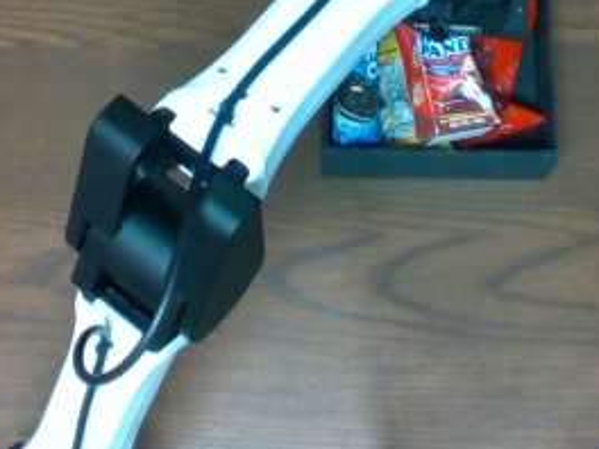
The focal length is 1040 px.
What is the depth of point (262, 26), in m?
0.531
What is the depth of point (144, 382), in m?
0.615
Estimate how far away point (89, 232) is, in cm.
54.8
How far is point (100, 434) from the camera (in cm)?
62.0
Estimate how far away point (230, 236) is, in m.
0.483
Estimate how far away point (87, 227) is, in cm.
55.3
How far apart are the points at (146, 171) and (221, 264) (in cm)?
9.3
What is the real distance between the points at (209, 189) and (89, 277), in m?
0.115
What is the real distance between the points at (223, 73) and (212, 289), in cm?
10.7
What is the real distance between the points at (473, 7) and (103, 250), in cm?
33.1
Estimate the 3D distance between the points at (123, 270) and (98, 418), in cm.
12.2
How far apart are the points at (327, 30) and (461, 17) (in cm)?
23.4
